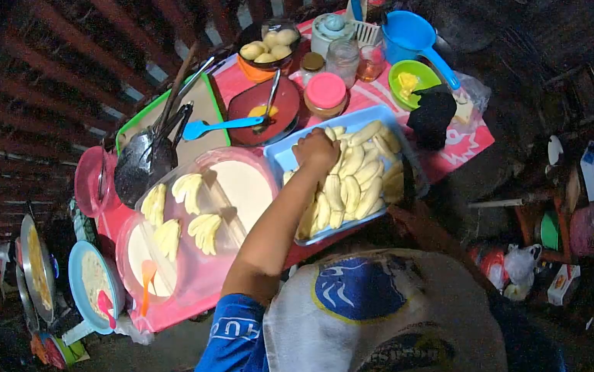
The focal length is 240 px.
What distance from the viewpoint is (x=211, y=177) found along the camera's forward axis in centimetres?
54.6

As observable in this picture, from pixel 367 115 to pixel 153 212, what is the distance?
0.56 meters

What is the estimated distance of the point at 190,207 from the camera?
47.4cm

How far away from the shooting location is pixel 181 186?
477 millimetres

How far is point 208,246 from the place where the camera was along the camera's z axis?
1.486 ft

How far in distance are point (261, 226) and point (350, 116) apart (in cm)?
35.4

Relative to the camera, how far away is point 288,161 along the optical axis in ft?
1.83

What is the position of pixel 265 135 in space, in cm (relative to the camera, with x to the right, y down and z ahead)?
(-7.9, -12.5, 57.5)

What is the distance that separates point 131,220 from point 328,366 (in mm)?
621

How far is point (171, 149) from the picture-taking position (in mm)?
599

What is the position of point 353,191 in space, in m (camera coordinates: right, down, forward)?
(0.116, 0.012, 0.481)

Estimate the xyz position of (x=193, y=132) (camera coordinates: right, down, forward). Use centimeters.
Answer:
(-27.9, -14.4, 58.5)

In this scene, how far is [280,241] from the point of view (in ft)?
1.09

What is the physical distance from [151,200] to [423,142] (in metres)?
0.67

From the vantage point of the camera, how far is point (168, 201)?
497 millimetres

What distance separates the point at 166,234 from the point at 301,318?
1.313 feet

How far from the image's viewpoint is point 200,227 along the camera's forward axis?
45.7 centimetres
